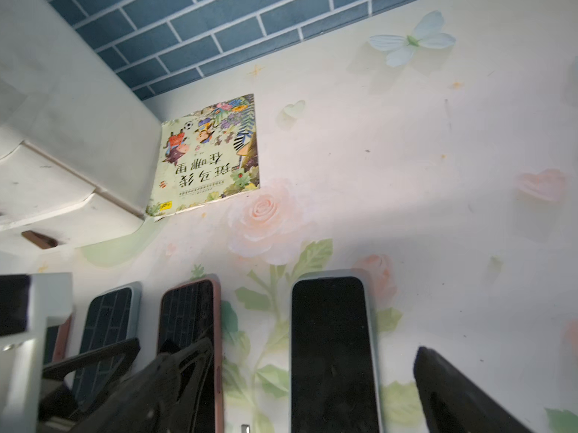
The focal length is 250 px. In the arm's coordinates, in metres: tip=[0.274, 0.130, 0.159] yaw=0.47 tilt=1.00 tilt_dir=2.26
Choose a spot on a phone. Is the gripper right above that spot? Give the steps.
Phone: at (334, 382)
Spot straight below the gripper: (343, 364)
Error right in the image ≈ -0.009 m
Error up in the image ≈ -0.012 m
Image right, in the arm's axes = (cos(yaw), sin(yaw)) = (cos(0.47), sin(0.47)) = (0.892, 0.453)
Image up, in the arm's axes = (-sin(yaw), cos(yaw)) = (-0.453, 0.892)
Move = error right * image right + error up * image up = -0.009 * (0.892, 0.453) + (-0.012) * (-0.453, 0.892) = (-0.003, -0.015) m
Goal = tip + move = (0.274, 0.130) + (-0.003, -0.015) = (0.271, 0.115) m
Length of the move = sqrt((-0.003)^2 + (-0.015)^2) = 0.015 m
Lined up (within 0.02 m)? 0.015 < 0.02, so yes
